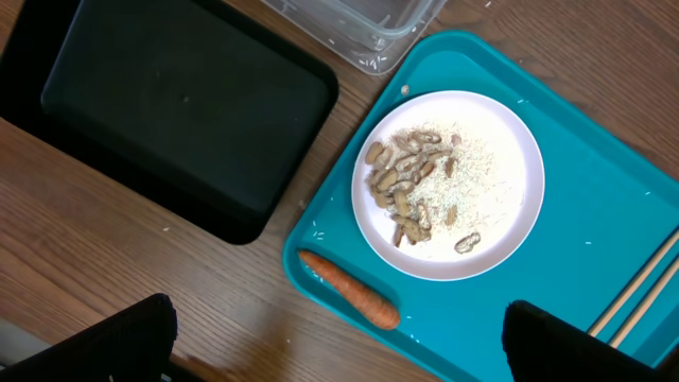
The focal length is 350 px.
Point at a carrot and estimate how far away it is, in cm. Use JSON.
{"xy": [350, 289], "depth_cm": 35.0}
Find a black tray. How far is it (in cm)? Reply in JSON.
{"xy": [169, 96], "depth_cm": 33.7}
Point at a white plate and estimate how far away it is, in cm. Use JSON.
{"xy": [499, 202], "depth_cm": 34.8}
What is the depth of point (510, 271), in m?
0.37
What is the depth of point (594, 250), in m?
0.36
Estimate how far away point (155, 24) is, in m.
0.33
